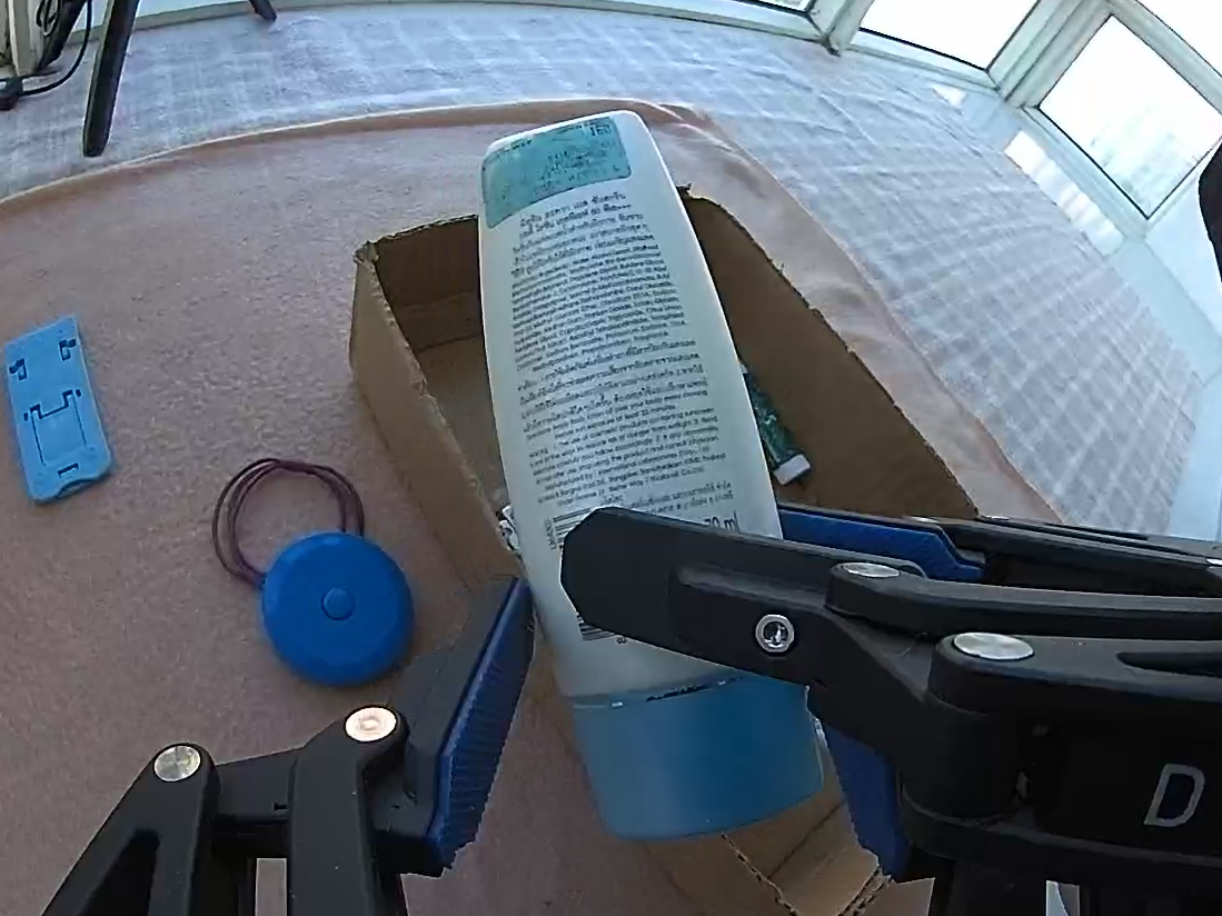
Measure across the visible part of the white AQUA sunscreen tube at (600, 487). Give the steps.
Physical size ≈ 4.5 cm
Opposite edges: (511, 510), (761, 447)
Apparent size = √((761 − 511)² + (510 − 447)²) = 258 px
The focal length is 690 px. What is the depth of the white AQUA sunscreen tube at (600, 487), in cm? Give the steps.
Depth = focal length × physical size ÷ apparent size = 690 × 4.5 ÷ 258 = 12.0 cm
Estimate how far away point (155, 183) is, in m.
0.258
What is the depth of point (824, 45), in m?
0.821
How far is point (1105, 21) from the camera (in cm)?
108.0
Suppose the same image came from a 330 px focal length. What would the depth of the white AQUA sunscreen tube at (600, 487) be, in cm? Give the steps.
Depth = focal length × physical size ÷ apparent size = 330 × 4.5 ÷ 258 = 5.8 cm
